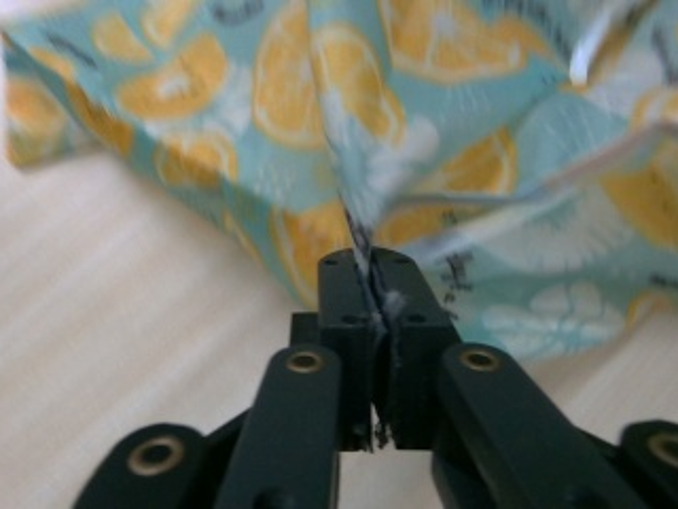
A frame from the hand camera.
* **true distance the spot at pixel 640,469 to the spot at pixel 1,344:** 8.4 inches
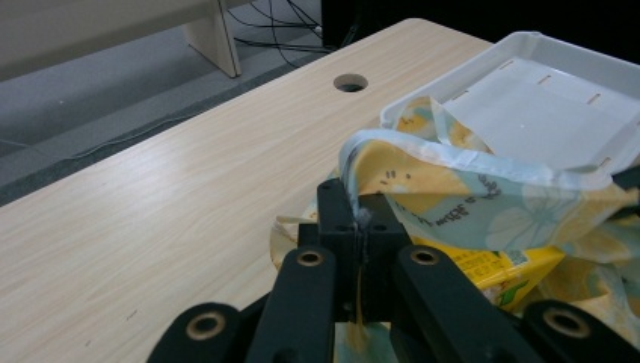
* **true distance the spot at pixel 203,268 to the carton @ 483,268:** 9.0 inches
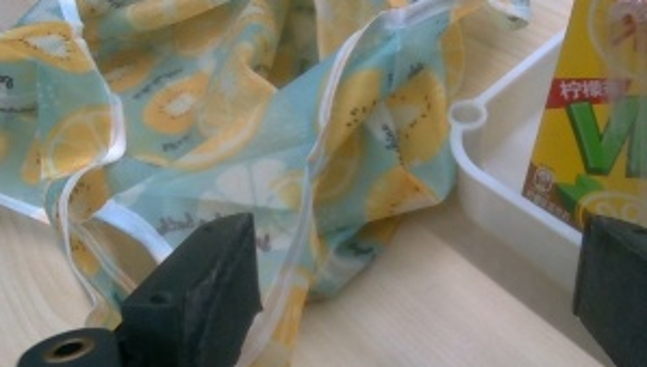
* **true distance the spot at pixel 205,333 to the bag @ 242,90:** 5.3 inches
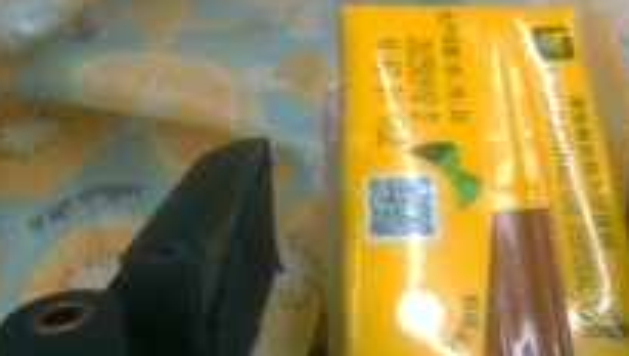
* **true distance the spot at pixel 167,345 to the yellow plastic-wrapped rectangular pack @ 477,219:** 1.7 inches
